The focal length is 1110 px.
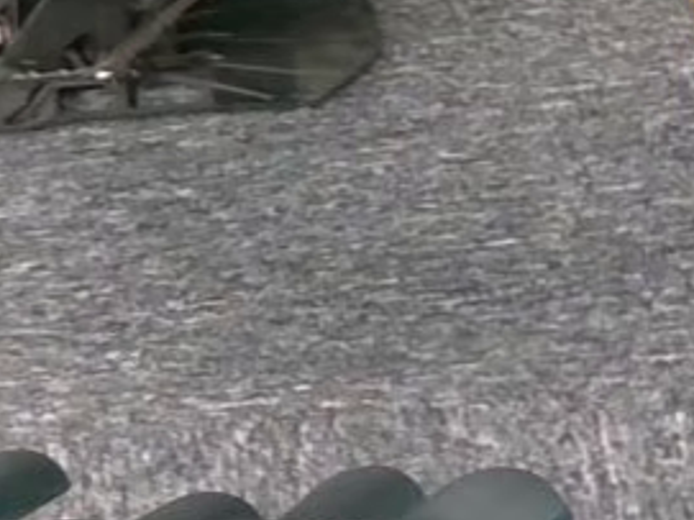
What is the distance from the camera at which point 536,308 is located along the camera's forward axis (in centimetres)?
27.3

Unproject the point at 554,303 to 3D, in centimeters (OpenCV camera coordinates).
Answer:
(4.8, 1.0, 27.4)

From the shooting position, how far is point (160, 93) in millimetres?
283

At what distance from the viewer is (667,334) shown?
0.889ft

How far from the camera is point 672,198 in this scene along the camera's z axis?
280 millimetres

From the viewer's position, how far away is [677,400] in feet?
0.88

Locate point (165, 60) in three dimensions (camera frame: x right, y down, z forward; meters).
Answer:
(-0.048, -0.052, 0.282)

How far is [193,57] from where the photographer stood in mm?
283

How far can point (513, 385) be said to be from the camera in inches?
10.56

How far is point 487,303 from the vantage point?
274 millimetres

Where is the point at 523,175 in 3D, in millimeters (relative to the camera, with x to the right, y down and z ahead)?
(42, -21, 282)

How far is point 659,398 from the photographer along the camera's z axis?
0.27m
